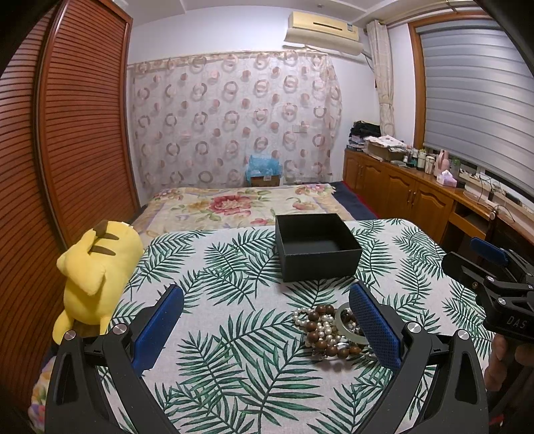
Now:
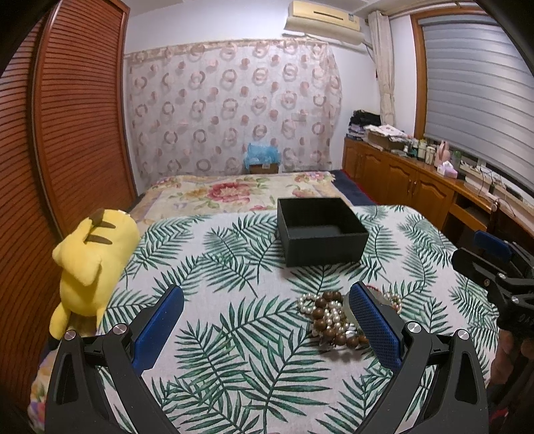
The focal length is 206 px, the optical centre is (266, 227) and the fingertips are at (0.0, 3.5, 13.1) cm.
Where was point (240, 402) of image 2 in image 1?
[237, 407]
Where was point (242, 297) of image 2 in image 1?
[241, 310]
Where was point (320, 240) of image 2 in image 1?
[316, 256]
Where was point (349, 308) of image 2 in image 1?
[340, 320]
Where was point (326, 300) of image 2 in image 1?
[319, 314]
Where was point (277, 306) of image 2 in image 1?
[273, 318]
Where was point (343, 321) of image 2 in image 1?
[335, 333]
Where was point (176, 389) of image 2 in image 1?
[177, 394]
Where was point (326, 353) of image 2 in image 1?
[318, 363]
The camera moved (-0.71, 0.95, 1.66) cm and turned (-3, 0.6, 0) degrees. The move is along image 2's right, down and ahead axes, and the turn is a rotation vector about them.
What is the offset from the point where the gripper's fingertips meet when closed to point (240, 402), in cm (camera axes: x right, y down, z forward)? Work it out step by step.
Match in image 1: (237, 407)
Lens distortion: too large to triangulate
Depth ≈ 14.4 cm
Right of the camera ≈ -2.5 cm
Down from the camera ≈ 17.0 cm
Offset = (right, down, depth) - fingertips = (-2.5, 17.0, 14.4) - (0.0, 3.5, 13.1) = (-2.5, 13.5, 1.3) cm
Would the fingertips close on that exact spot? no
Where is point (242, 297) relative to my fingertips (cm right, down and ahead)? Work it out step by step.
Match in image 1: (241, 310)
Lens distortion: small
Corrected for the turn = (241, 310) rotated by (3, -0.6, 0) degrees = (239, 298)
Parallax in x = 239 - 242 = -3 px, too small to triangulate
Depth ≈ 26.1 cm
Right of the camera ≈ -3.2 cm
Down from the camera ≈ 9.4 cm
Offset = (right, down, depth) - fingertips = (-3.2, 9.4, 26.1) - (0.0, 3.5, 13.1) = (-3.2, 5.9, 13.0) cm
Would the fingertips close on that exact spot? no
